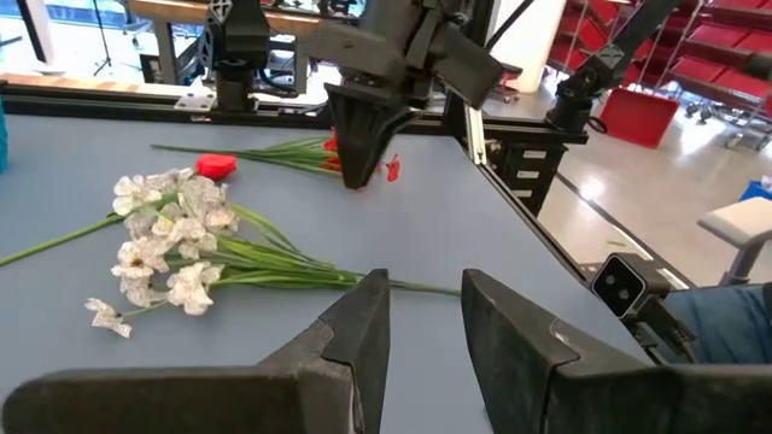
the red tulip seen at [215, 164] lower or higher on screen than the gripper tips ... Higher
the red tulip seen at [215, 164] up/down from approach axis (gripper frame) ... Down 3.5 centimetres
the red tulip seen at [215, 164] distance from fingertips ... 40.0 centimetres
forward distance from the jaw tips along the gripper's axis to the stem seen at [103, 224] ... 23.7 centimetres
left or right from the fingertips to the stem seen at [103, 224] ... Left
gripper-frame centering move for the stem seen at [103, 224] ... Left 27.6 centimetres, down 7.0 centimetres
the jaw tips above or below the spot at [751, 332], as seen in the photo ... Above
